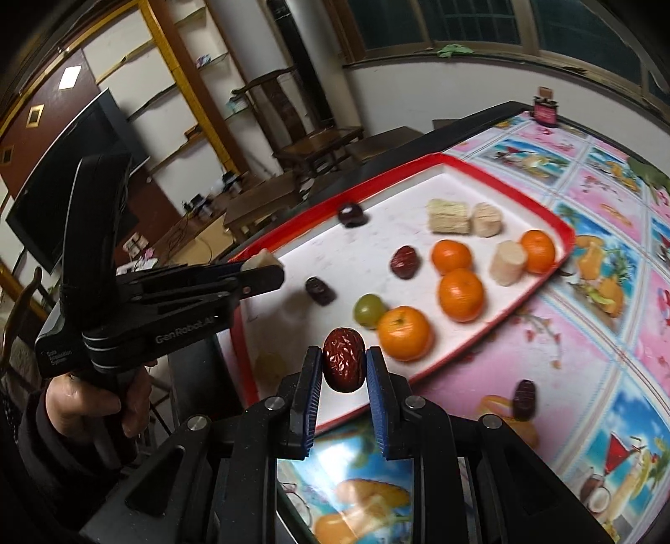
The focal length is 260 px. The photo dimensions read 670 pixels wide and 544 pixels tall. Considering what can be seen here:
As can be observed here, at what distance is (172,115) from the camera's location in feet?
3.94

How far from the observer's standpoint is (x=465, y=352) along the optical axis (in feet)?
0.54

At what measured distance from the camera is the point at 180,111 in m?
1.21

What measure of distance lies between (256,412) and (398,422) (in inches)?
1.80

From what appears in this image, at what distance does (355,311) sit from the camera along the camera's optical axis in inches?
7.42

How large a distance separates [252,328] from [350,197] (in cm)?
17.5

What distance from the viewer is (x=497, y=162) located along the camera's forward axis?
28.9 cm

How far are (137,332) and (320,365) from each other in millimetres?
84

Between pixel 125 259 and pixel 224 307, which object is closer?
pixel 224 307

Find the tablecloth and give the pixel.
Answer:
(586, 327)

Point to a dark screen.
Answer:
(49, 192)

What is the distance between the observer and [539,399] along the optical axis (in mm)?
123

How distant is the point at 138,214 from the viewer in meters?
1.42

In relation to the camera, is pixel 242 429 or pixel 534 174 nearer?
pixel 242 429

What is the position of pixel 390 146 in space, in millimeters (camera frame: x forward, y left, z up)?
(1012, -216, 631)

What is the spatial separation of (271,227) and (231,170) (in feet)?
5.15

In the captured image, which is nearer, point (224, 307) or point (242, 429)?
point (242, 429)

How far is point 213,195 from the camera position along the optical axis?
1.65m

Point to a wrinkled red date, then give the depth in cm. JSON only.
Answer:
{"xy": [344, 365], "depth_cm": 11.3}

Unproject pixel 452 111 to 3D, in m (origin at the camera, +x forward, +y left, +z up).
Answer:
(1.159, -0.652, 1.050)
